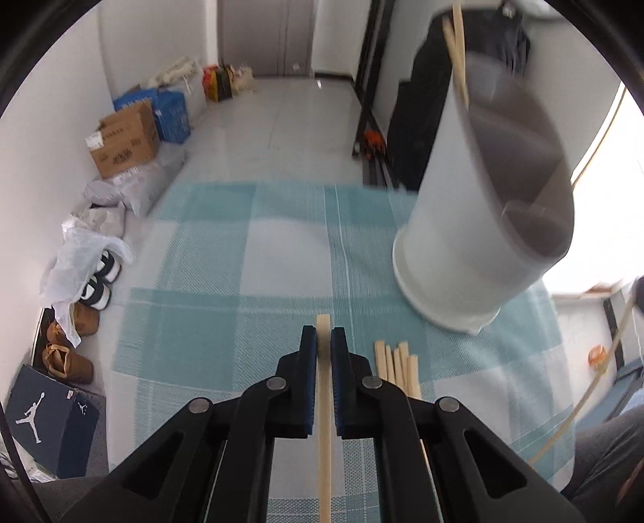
Operator: Which of the spot at pixel x=358, y=365 or the checked tablecloth near x=242, y=282 is the shorter distance from the camera?
Robot: the spot at pixel x=358, y=365
Operator: Please tell me whether the spot at pixel x=230, y=124 or the spot at pixel x=404, y=192 is farther from the camera.
Robot: the spot at pixel x=230, y=124
Operator: What is the depth value of the spot at pixel x=218, y=255?
Robot: 0.194 meters
Operator: Please give distance of the spot at pixel x=230, y=124 from the checked tablecloth near x=242, y=282.
Robot: 1.322 meters
Operator: Camera distance of the spot at pixel x=137, y=277?
Robot: 0.171 meters
